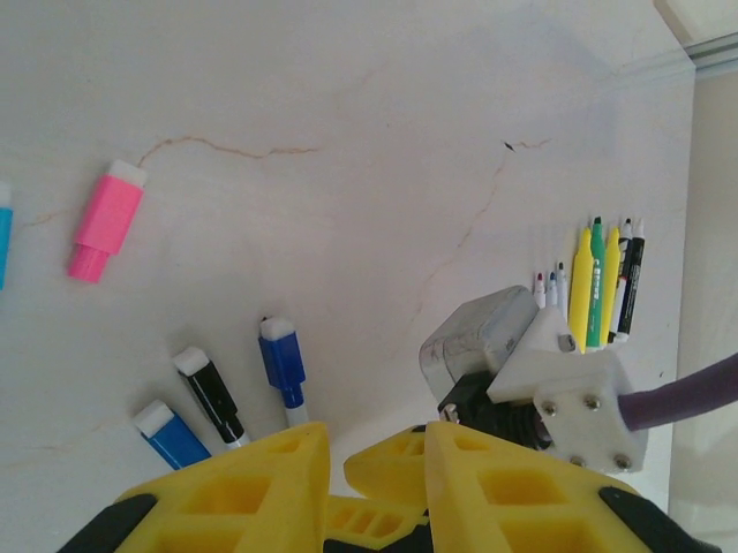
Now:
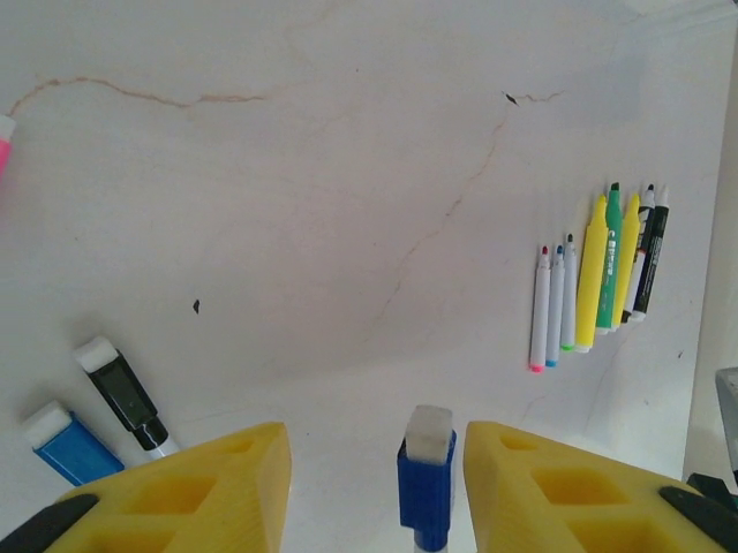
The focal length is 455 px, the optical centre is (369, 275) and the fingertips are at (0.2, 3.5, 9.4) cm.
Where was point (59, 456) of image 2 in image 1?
[165, 444]
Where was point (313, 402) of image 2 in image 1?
[352, 405]
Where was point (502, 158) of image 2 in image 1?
[502, 196]
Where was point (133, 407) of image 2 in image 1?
[220, 405]
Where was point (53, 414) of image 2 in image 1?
[160, 409]
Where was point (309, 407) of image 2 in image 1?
[349, 410]
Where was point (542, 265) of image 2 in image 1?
[538, 290]
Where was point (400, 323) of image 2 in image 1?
[422, 338]
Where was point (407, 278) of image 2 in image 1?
[427, 300]
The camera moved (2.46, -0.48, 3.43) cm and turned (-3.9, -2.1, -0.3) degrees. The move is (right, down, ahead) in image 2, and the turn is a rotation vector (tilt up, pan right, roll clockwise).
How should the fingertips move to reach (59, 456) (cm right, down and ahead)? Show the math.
In image 1: (165, 444)
Lens distortion: small
Corrected for the turn = (165, 444) rotated by (3.9, 2.1, 0.3) degrees = (188, 406)
Parallax in x = 188 − 59 = 129 px
Pixels from centre = 188 − 369 = -181 px
Depth = (focal length × move right − pixels from centre × move ahead) / parallax = (455 × 2.46 − (-181) × 3.43) / 129 = (1119.3 − (-620.83)) / 129 = 1740.13 / 129 = 13.5 cm
Right of the camera ≈ -9.3 cm
Down from the camera ≈ 5.5 cm
Offset = (right, down, depth) − fingertips = (-9.3, 5.5, 13.5) − (0.2, 3.5, 9.4) = (-9.5, 2.0, 4.1) cm
Is that point where the fingertips would close? no
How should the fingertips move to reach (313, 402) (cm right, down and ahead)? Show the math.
In image 1: (352, 405)
Lens distortion: small
Corrected for the turn = (352, 405) rotated by (3.9, 2.1, 0.3) degrees = (368, 372)
Parallax in x = 368 − 313 = 55 px
Pixels from centre = 368 − 369 = -1 px
Depth = (focal length × move right − pixels from centre × move ahead) / parallax = (455 × 2.46 − (-1) × 3.43) / 55 = (1119.3 − (-3.43)) / 55 = 1122.73 / 55 = 20.4 cm
Right of the camera = (x − centre x) × depth / focal length = (313 − 369) × 20.4 / 455 = -2.5 cm
Down from the camera = (y − centre y) × depth / focal length = (402 − 275) × 20.4 / 455 = 5.7 cm
Offset = (right, down, depth) − fingertips = (-2.5, 5.7, 20.4) − (0.2, 3.5, 9.4) = (-2.7, 2.2, 11.0) cm
Is that point where the fingertips would close? no
